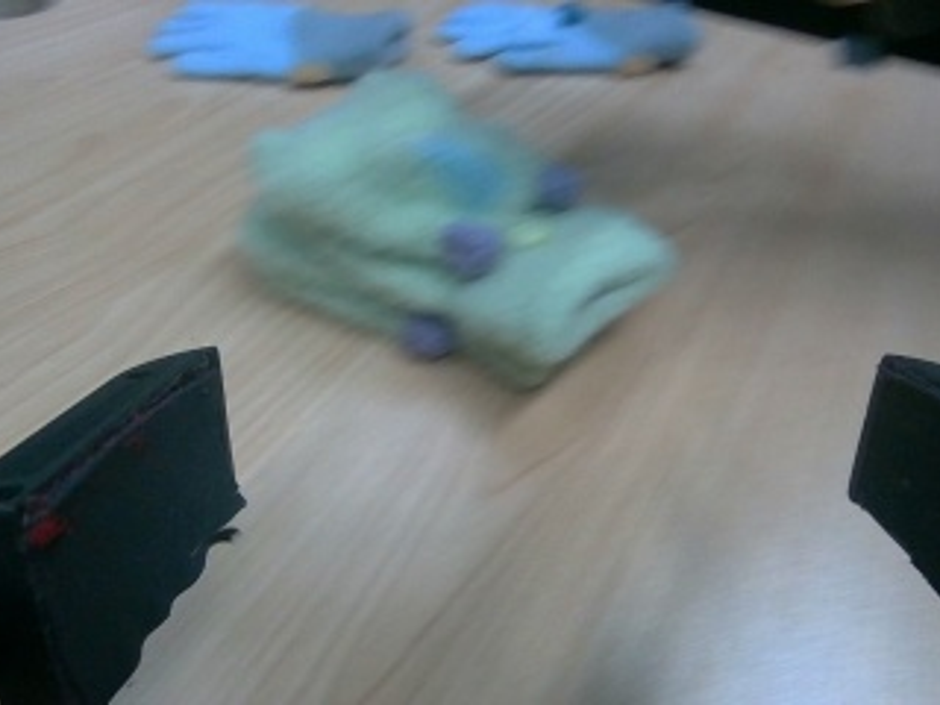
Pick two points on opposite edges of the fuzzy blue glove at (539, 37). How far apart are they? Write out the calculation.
Real size ≈ 13.9 cm
Edge pixels: (438, 35), (697, 42)
Size in pixels = √((697 - 438)² + (42 - 35)²) = 259 px
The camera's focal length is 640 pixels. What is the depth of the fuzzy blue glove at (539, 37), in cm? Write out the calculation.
Depth = focal length · real size / size in pixels = 640 · 13.9 / 259 = 34.3 cm
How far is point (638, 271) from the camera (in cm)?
17.8
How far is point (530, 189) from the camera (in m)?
0.180
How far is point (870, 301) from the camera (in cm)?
21.7
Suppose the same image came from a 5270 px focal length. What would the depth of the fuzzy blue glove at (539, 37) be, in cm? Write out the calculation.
Depth = focal length · real size / size in pixels = 5270 · 13.9 / 259 = 282.8 cm
